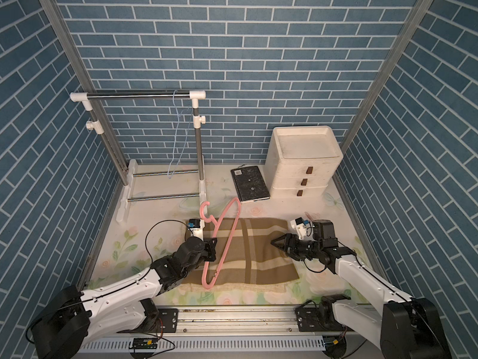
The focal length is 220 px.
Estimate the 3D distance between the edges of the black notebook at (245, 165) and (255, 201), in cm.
21.9
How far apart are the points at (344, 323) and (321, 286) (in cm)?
22.9
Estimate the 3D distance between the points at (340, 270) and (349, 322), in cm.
13.2
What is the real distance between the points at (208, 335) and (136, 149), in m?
0.93
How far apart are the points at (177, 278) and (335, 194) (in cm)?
88.5
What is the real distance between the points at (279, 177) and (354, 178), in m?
0.43
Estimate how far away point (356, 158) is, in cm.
108.7
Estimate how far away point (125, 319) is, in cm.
57.1
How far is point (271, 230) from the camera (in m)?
0.93
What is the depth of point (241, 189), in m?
1.10
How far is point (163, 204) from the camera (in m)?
1.06
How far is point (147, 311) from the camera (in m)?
0.64
